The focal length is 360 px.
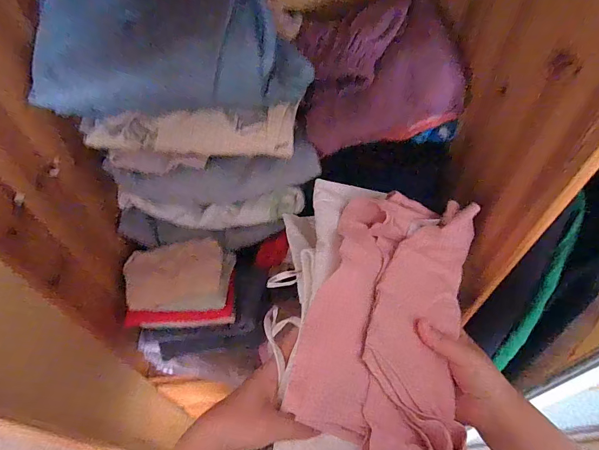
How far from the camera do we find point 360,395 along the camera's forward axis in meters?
0.32

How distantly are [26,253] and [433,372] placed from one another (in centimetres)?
40.6

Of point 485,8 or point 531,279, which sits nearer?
point 485,8

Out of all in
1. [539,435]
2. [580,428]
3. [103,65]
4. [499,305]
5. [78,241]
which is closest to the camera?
[539,435]

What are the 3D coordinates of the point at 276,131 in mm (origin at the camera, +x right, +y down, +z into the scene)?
(-24, -102, 398)

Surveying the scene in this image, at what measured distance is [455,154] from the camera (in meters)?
0.47

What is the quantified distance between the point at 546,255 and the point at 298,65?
14.73 inches

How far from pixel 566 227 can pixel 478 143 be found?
14.4cm

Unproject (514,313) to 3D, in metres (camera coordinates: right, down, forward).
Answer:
(0.298, 0.122, 0.475)

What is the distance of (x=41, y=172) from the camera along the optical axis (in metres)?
0.36

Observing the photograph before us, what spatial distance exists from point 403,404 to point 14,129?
429 mm

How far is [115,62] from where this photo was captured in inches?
15.47

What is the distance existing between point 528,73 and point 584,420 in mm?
1330

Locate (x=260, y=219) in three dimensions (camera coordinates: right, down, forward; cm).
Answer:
(-5.4, -0.8, 51.4)

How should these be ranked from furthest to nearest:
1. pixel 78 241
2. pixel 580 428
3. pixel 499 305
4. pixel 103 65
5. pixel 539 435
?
1. pixel 580 428
2. pixel 499 305
3. pixel 78 241
4. pixel 103 65
5. pixel 539 435

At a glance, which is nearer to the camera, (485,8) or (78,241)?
(485,8)

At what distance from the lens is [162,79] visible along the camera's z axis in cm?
42.8

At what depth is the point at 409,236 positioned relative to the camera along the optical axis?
0.40 meters

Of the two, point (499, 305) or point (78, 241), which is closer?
point (78, 241)

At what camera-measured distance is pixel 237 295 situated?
0.53 m

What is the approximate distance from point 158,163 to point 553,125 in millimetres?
413

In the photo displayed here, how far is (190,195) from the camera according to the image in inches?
19.95

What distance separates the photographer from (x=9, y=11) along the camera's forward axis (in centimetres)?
32.9
